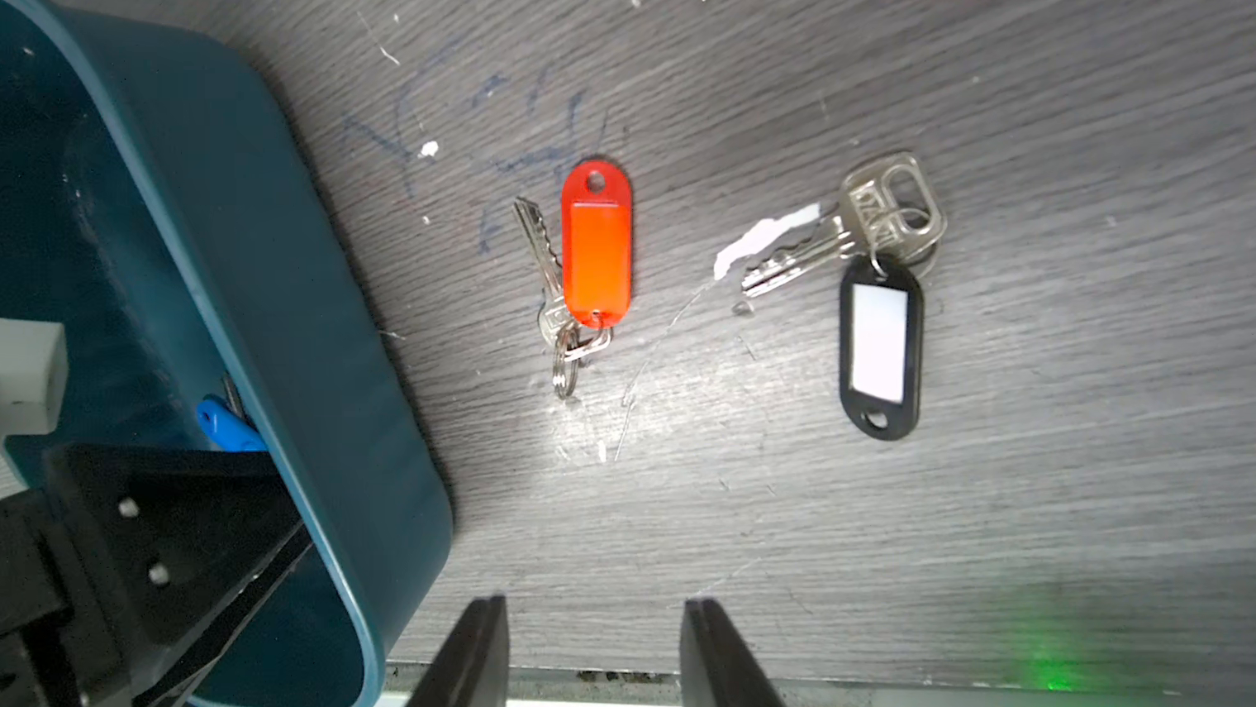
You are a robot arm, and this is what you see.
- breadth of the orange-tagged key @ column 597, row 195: 2 centimetres.
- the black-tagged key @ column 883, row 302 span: 5 centimetres.
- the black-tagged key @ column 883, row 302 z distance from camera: 15 centimetres.
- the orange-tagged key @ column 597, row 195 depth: 17 centimetres.
